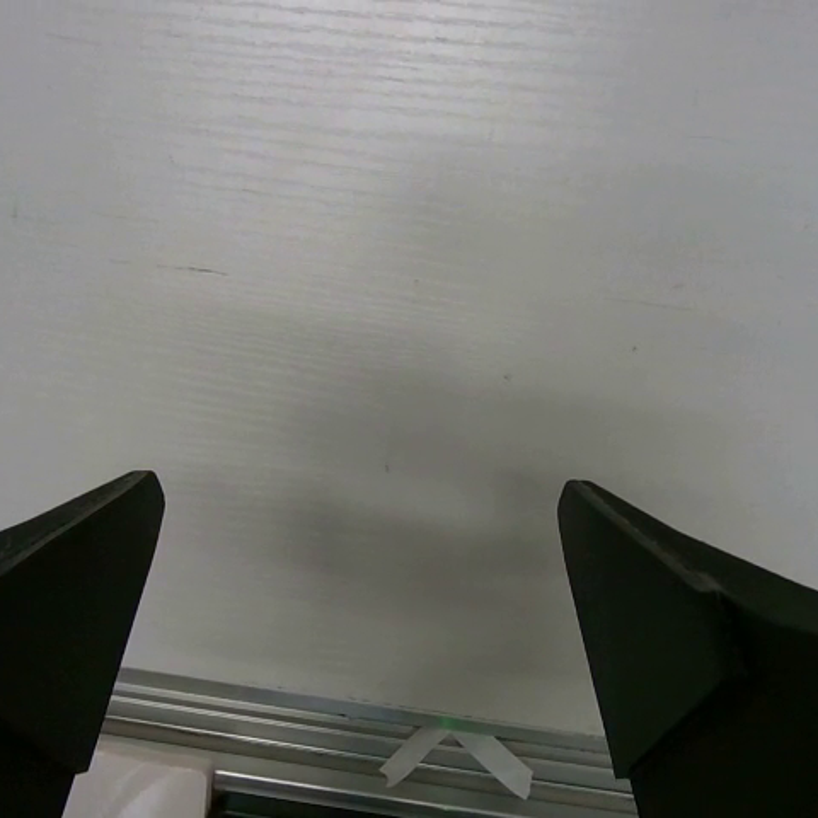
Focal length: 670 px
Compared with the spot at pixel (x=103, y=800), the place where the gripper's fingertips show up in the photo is higher.
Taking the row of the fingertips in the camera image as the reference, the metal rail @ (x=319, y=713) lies below it.
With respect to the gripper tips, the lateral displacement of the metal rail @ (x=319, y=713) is 2.1 cm to the left.
